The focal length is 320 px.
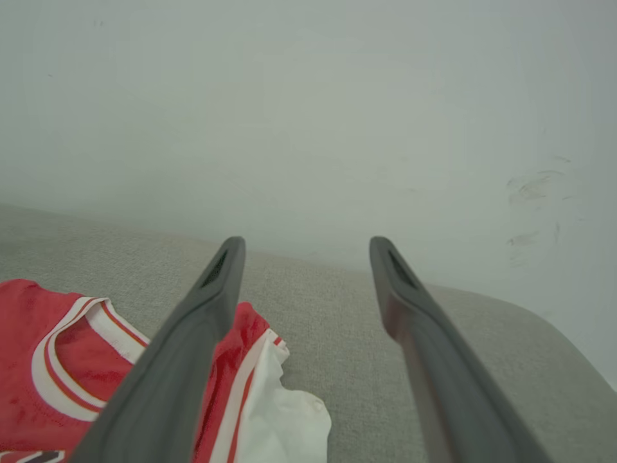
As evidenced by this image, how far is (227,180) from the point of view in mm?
567

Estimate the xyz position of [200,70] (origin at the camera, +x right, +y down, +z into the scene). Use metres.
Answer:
(-0.175, -0.260, 0.494)

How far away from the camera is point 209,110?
0.518 metres

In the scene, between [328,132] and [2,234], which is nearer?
[2,234]

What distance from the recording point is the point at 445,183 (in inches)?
20.75

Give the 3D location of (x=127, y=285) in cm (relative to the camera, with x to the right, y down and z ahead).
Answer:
(-17.4, 5.2, 29.5)

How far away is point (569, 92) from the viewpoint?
45.2 centimetres

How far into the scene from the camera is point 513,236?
552mm

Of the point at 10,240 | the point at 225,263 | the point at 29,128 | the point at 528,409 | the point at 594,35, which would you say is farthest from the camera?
the point at 29,128

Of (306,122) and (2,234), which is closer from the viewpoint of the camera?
(2,234)

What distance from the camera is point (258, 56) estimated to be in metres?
0.477

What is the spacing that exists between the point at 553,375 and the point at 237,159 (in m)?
0.514

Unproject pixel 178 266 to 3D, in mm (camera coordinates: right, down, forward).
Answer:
(-143, 38, 343)

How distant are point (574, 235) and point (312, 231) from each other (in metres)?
0.459

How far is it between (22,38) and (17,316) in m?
0.548

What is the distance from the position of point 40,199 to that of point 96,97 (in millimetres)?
274

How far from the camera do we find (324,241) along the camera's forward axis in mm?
596

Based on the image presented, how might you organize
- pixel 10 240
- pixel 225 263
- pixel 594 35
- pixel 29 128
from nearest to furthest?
pixel 225 263, pixel 10 240, pixel 594 35, pixel 29 128

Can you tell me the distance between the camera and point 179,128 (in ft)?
1.762

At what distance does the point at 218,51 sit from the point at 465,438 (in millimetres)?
558

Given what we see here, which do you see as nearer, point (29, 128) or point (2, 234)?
point (2, 234)

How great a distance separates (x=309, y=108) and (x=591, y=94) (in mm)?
422

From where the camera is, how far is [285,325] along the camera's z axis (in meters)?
0.286
